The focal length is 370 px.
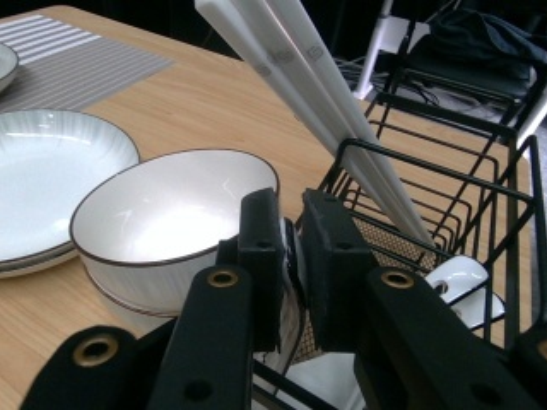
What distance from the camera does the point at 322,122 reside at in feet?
0.491

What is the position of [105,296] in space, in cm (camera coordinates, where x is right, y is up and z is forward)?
(-8.6, -4.7, 18.5)

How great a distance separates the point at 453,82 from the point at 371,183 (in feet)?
3.739

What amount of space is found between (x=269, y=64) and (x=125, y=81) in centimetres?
42.7

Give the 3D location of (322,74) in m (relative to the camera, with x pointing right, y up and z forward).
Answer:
(0.016, 0.045, 0.127)

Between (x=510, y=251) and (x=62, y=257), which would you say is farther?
(x=62, y=257)

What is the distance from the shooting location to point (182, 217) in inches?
9.44

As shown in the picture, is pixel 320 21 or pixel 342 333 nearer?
pixel 342 333

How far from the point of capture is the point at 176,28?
4.857 feet

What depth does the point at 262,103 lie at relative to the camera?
1.572 feet

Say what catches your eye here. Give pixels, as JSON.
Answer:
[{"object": "white spoon", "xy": [288, 257]}, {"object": "wire basket", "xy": [436, 171]}]

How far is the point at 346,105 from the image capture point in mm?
141

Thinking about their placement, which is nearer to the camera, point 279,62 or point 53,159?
point 279,62

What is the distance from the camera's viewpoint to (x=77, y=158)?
0.333 metres

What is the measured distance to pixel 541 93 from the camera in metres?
1.133

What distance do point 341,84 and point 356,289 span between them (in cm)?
8.2

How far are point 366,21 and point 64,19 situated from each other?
1.542m

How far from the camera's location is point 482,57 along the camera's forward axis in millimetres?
1152
